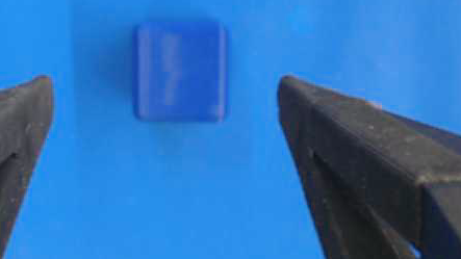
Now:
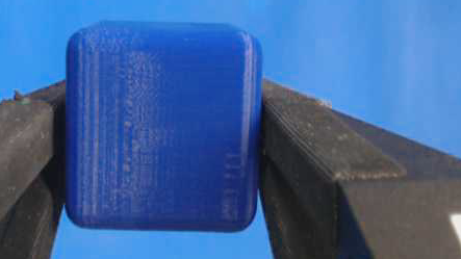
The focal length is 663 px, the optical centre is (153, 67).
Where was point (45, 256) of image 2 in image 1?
on the gripper
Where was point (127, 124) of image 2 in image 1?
moved
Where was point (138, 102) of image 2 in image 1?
moved
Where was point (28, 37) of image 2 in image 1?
hidden
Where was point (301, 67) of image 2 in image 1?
hidden
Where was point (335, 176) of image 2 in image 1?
on the gripper
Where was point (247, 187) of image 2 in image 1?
moved
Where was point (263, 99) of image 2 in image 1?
on the gripper
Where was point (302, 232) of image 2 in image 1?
on the gripper
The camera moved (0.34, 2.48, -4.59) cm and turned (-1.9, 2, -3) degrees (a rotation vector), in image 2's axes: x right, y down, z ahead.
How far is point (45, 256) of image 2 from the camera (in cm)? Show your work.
Same point in image 1: it moves with the camera, so can't triangulate
Depth ≈ 13.4 cm
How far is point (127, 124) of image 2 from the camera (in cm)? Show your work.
Same point in image 1: it moved, so can't triangulate
Depth ≈ 12.5 cm
